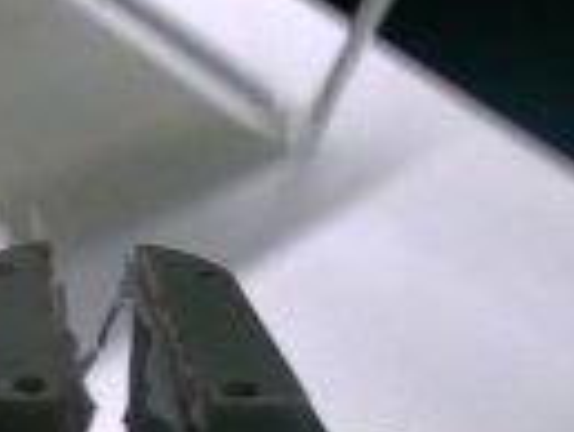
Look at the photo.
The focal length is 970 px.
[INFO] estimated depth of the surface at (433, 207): 50.9 centimetres
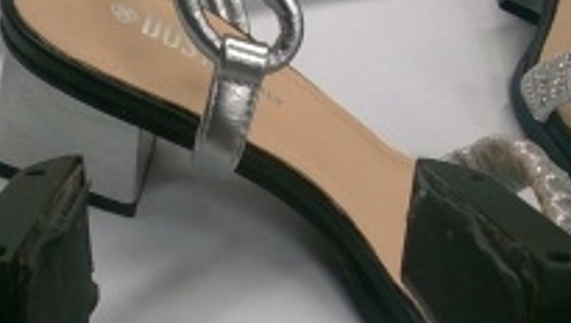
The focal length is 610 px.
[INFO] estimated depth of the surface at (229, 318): 17.6 centimetres
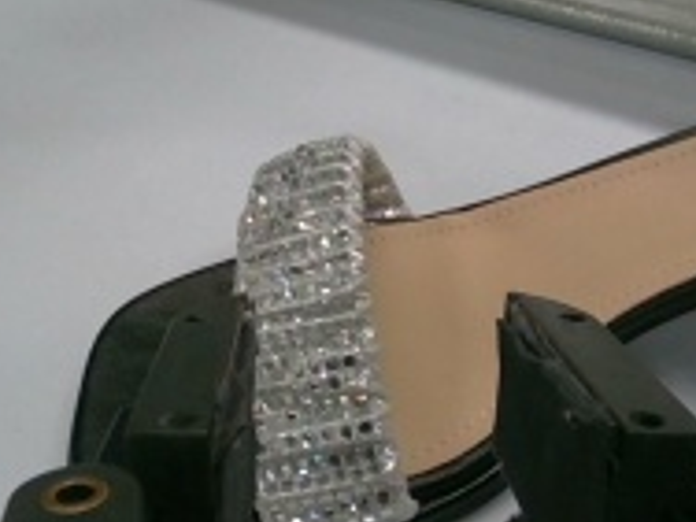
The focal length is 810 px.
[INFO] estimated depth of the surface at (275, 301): 16.8 centimetres
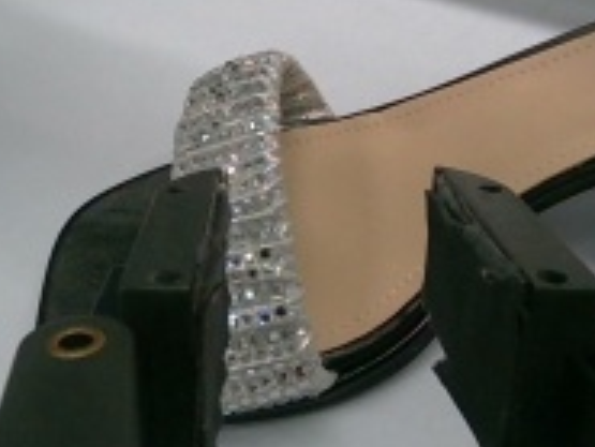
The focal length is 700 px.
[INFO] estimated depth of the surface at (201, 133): 17.9 centimetres
